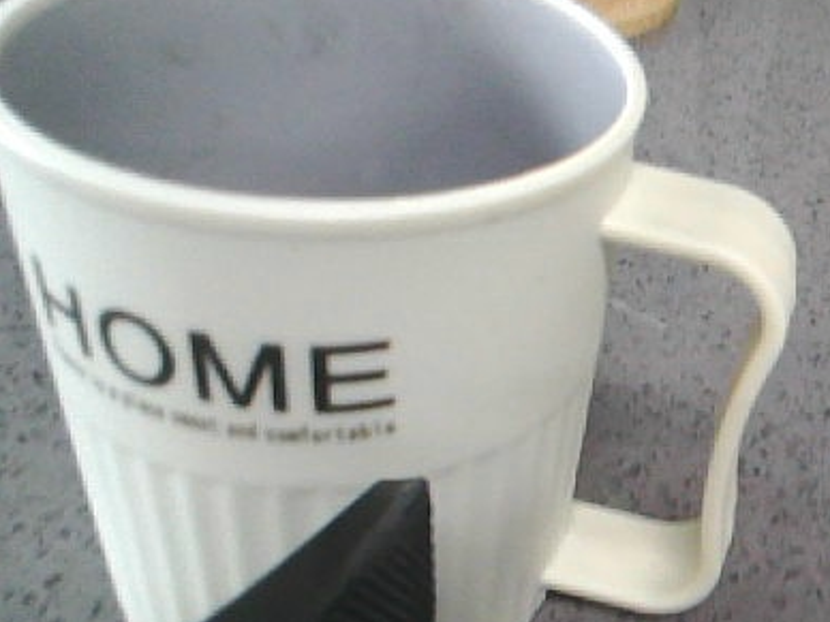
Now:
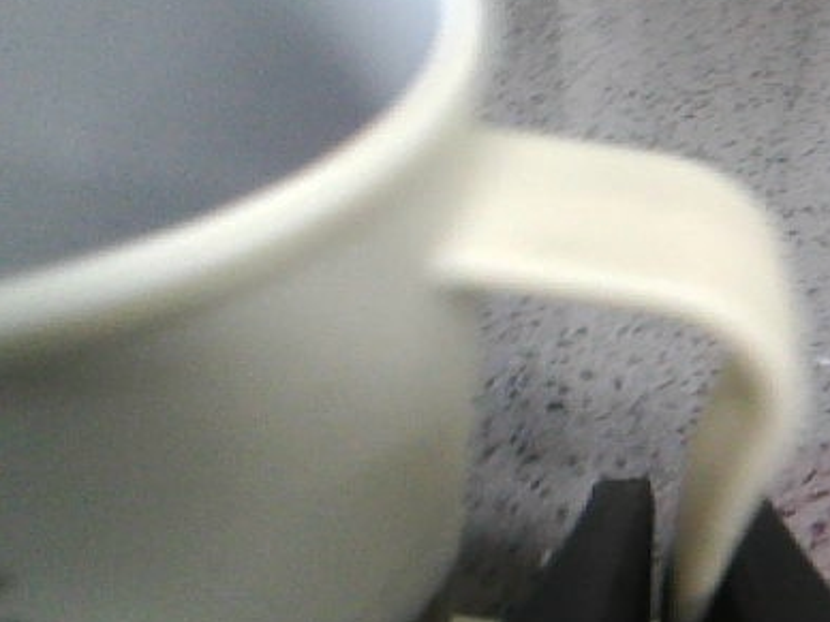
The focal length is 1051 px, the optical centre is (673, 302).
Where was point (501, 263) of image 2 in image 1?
moved
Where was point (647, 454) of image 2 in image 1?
out of view
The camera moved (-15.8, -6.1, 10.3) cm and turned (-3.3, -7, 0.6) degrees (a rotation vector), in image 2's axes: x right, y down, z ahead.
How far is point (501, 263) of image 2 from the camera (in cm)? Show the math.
In image 1: it moved, so can't triangulate
Depth by eye ≈ 7.6 cm
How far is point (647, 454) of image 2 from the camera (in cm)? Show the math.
In image 1: out of view, so can't triangulate
Depth by eye ≈ 17.1 cm
